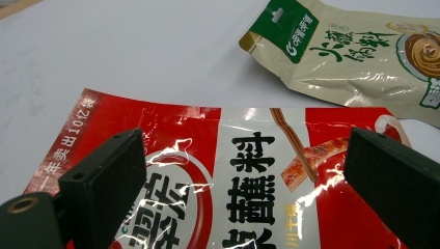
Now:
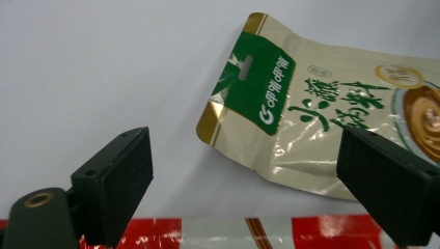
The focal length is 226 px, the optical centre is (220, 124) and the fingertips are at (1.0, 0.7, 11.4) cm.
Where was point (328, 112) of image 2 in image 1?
[342, 50]
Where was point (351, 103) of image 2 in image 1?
[362, 45]
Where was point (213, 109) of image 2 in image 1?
[251, 35]
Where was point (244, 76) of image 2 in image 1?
[276, 20]
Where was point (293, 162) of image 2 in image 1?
[310, 79]
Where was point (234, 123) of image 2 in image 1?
[266, 47]
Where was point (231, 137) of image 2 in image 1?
[264, 54]
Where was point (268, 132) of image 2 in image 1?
[292, 60]
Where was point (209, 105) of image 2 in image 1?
[248, 32]
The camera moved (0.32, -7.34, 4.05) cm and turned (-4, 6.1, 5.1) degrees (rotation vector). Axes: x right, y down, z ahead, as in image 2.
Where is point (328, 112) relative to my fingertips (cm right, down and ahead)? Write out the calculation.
Same point in image 1: (342, 50)
Lens distortion: small
Corrected for the turn = (342, 50) rotated by (4, -6.1, -5.1) degrees = (308, 27)
Disparity in y = 27 - 112 = -85 px
Pixels from centre = 27 - 124 = -97 px
Depth = (focal length · move down - pixels from centre · move ahead) / disparity = (226 · (-7.34) - (-97) · 4.05) / (-85) = (-1658.84 - (-392.85)) / (-85) = -1265.99 / (-85) = 14.9 cm
Right of the camera = (x - centre x) · depth / focal length = (328 - 220) · 14.9 / 226 = 7.1 cm
Down from the camera = (y - centre y) · depth / focal length = (112 - 124) · 14.9 / 226 = -0.8 cm
From the fingertips = (right, down, depth) - fingertips = (7.1, -0.8, 14.9) - (1.0, 0.7, 11.4) = (6.1, -1.5, 3.5) cm
Is that point where the fingertips would close? no
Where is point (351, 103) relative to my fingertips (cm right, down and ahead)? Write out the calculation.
Same point in image 1: (362, 45)
Lens distortion: small
Corrected for the turn = (362, 45) rotated by (4, -6.1, -5.1) degrees = (326, 21)
Disparity in y = 21 - 103 = -82 px
Pixels from centre = 21 - 124 = -103 px
Depth = (focal length · move down - pixels from centre · move ahead) / disparity = (226 · (-7.34) - (-103) · 4.05) / (-82) = (-1658.84 - (-417.15)) / (-82) = -1241.69 / (-82) = 15.1 cm
Right of the camera = (x - centre x) · depth / focal length = (351 - 220) · 15.1 / 226 = 8.8 cm
Down from the camera = (y - centre y) · depth / focal length = (103 - 124) · 15.1 / 226 = -1.4 cm
From the fingertips = (right, down, depth) - fingertips = (8.8, -1.4, 15.1) - (1.0, 0.7, 11.4) = (7.8, -2.1, 3.7) cm
Is that point where the fingertips would close? no
